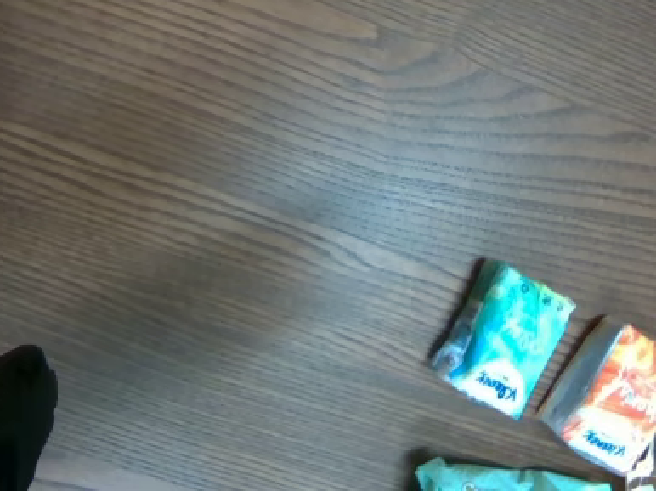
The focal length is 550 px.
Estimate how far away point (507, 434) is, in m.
0.329
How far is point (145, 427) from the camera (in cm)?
30.2
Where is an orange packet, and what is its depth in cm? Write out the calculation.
Location: (599, 408)
Endpoints: (576, 451), (652, 341)
Span in pixels = √((652 - 576)² + (451 - 341)²) = 134 px
Physical span ≈ 7.6 cm
Distance = focal length × physical span / span in pixels = 550 × 7.6 / 134 = 31.2 cm
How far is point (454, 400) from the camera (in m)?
0.325
